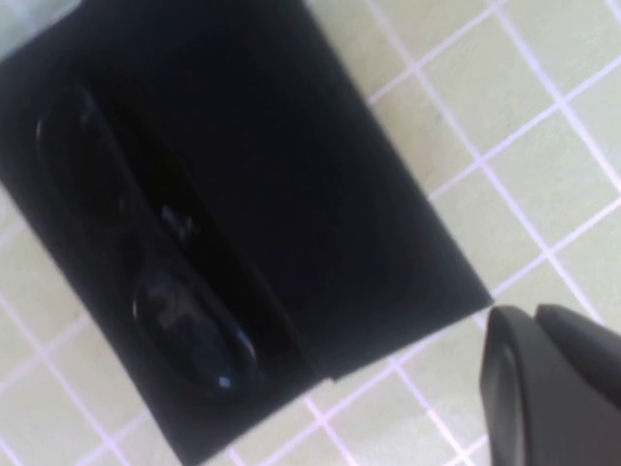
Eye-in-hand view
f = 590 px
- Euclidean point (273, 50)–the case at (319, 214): 0.056 metres.
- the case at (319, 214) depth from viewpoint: 0.202 metres.
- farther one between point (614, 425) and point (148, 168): Point (148, 168).
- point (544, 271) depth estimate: 0.257 metres.
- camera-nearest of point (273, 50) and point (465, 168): Point (273, 50).
